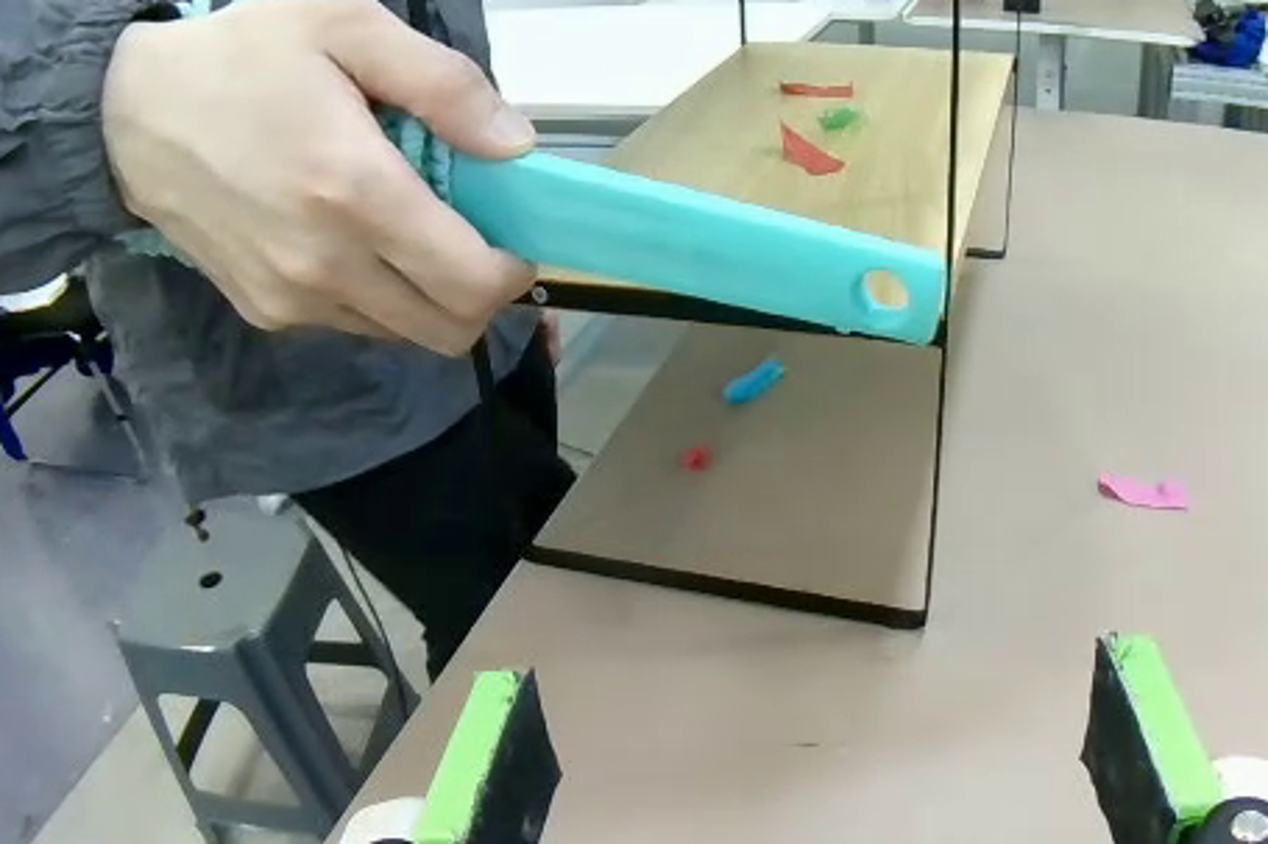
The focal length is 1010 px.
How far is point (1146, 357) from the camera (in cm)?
63.0
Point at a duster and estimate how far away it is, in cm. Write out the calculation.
Pixel: (686, 249)
Edge pixels: (643, 287), (669, 184)
Span in the image = √((669 − 643)² + (287 − 184)²) = 106 px
Physical span ≈ 2.8 cm
Depth = focal length × physical span ÷ span in the image = 1010 × 2.8 ÷ 106 = 26.7 cm
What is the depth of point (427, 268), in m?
0.253
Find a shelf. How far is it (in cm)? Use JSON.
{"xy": [907, 179], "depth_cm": 47.5}
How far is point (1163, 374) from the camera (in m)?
0.612
